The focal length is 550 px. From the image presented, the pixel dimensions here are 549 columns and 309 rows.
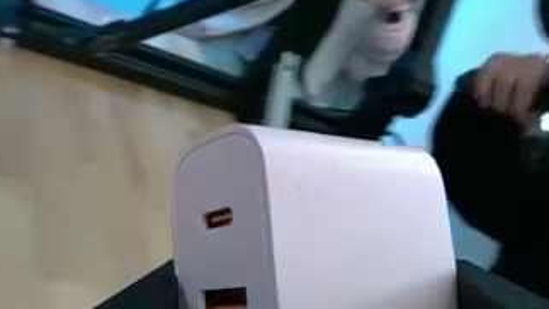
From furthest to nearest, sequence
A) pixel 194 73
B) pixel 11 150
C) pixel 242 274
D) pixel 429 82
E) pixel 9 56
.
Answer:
pixel 429 82 → pixel 194 73 → pixel 9 56 → pixel 11 150 → pixel 242 274

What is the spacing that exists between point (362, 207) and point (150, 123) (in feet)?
1.826

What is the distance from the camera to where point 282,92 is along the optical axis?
28.24 inches

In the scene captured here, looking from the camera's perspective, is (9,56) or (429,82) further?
(429,82)

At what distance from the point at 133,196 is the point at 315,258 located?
1.475ft

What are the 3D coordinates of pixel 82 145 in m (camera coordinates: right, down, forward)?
(-0.185, -0.009, 0.527)

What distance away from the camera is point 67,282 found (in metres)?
0.395

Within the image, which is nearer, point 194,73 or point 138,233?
point 138,233

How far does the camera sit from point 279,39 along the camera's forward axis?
2.331 ft

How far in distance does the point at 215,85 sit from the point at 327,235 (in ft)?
2.228

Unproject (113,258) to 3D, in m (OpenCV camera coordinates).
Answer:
(-0.131, 0.085, 0.438)

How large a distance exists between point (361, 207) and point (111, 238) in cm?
39.7

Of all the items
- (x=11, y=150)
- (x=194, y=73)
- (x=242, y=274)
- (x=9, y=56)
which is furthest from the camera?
(x=194, y=73)

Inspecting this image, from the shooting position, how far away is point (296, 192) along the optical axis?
0.088 m

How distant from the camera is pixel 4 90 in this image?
0.520 meters

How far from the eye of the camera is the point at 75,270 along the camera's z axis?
16.02 inches

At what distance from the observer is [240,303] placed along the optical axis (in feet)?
0.278

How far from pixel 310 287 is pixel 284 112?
638 mm

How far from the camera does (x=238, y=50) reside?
759 mm

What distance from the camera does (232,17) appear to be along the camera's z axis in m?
0.731

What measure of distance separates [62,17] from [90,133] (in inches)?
7.01

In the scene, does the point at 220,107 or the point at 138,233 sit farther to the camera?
the point at 220,107

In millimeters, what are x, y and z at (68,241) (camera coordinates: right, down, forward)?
(-162, 69, 425)
